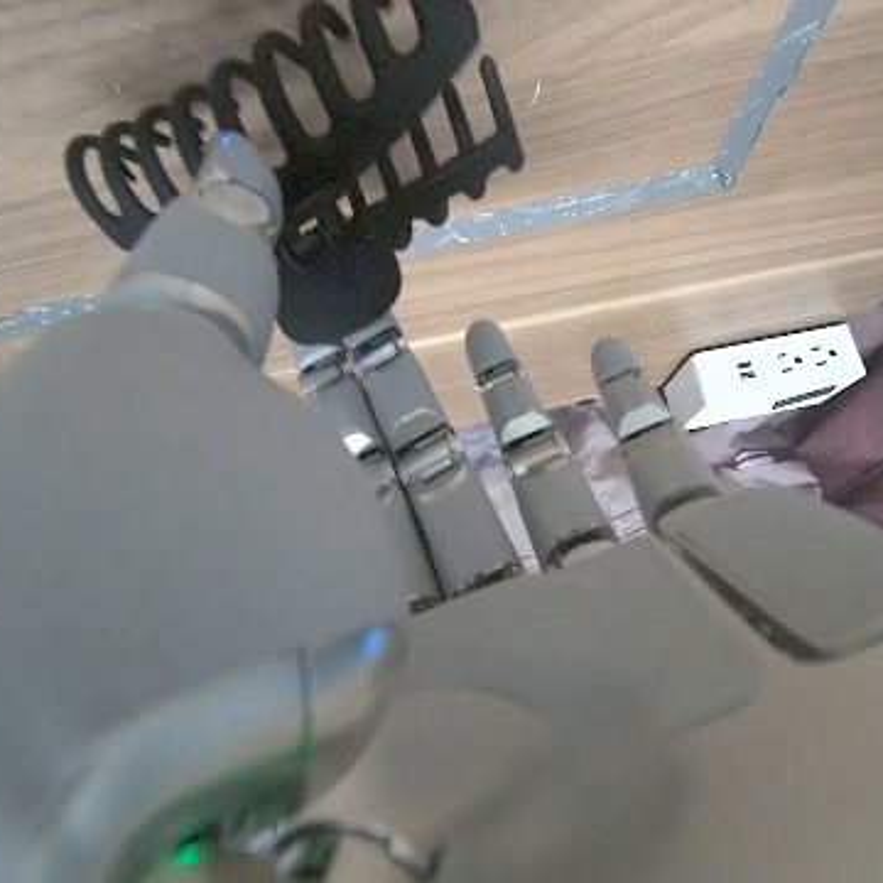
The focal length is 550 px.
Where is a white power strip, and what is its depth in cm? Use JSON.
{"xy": [771, 376], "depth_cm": 45.5}
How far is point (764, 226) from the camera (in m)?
0.31
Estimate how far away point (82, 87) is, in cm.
17.0
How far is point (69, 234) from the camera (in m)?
0.22
